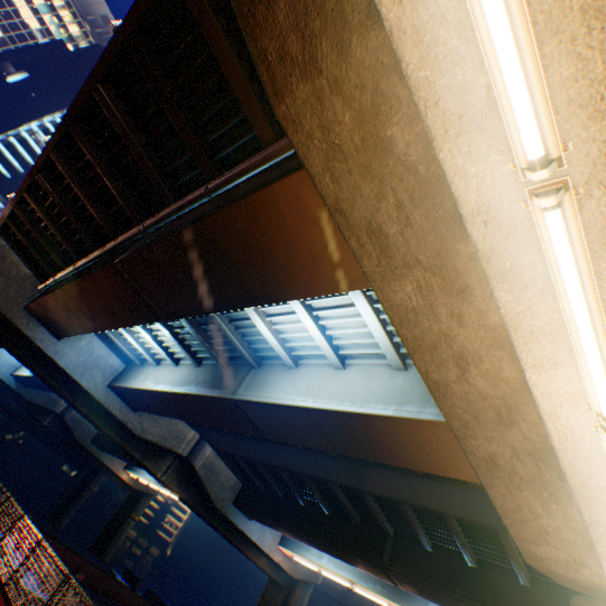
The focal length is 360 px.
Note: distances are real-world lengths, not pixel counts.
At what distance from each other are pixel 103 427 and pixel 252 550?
14.3 meters

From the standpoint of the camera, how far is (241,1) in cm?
316

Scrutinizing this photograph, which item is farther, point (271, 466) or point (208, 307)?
point (271, 466)

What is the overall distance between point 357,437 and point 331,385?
140 cm

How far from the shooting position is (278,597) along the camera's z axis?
89.4ft

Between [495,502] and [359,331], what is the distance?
4.08 metres

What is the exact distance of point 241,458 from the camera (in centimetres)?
2179

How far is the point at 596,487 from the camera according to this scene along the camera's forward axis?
4169 millimetres

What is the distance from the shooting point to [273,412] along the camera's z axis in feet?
35.1

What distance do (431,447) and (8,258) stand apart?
18.5 meters

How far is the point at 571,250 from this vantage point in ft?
8.42

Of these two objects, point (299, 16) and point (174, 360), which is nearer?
point (299, 16)

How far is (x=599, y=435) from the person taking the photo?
11.8 feet

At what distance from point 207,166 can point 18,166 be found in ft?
194

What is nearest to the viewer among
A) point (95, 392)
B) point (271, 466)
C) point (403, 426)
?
point (403, 426)

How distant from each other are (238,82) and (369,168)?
12.1 feet

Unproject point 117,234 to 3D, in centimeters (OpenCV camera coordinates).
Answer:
(-580, -213, 1072)

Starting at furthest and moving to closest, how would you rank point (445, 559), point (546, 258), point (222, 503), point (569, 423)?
point (222, 503)
point (445, 559)
point (569, 423)
point (546, 258)

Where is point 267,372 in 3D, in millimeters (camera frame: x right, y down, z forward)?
(-1191, 2204, 11543)

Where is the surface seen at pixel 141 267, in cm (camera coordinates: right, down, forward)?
(-397, -88, 851)

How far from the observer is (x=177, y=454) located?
2215cm

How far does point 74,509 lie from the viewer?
51.3m

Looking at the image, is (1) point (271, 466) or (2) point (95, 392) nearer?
(2) point (95, 392)
